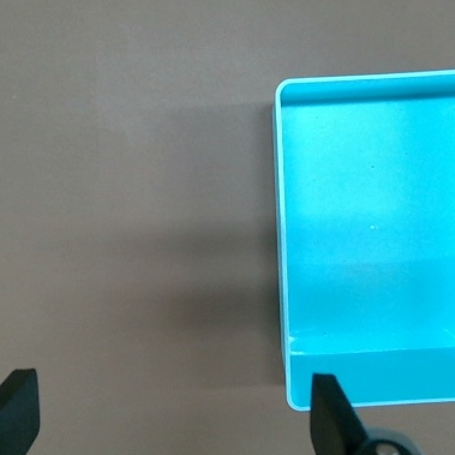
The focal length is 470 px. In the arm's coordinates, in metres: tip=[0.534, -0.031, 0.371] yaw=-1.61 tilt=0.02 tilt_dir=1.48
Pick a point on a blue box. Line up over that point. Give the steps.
Blue box: at (407, 172)
Where the gripper would land: (203, 230)
Offset right in the picture ≈ 0.230 m
Offset up in the picture ≈ 0.064 m
Picture right, in the arm's axes = (cos(yaw), sin(yaw)) = (cos(-1.61), sin(-1.61)) = (-0.039, -0.999)
Picture up, in the arm's axes = (-sin(yaw), cos(yaw)) = (0.999, -0.039)
Move = offset right × picture right + offset up × picture up = 0.230 × (-0.039, -0.999) + 0.064 × (0.999, -0.039) = (0.055, -0.232) m
Target = tip + move = (0.534, -0.031) + (0.055, -0.232) = (0.589, -0.263) m
Distance to move = √(0.055² + (-0.232)²) = 0.238 m
Lined up to begin with (within 0.02 m)? 0.238 ≥ 0.02, so no
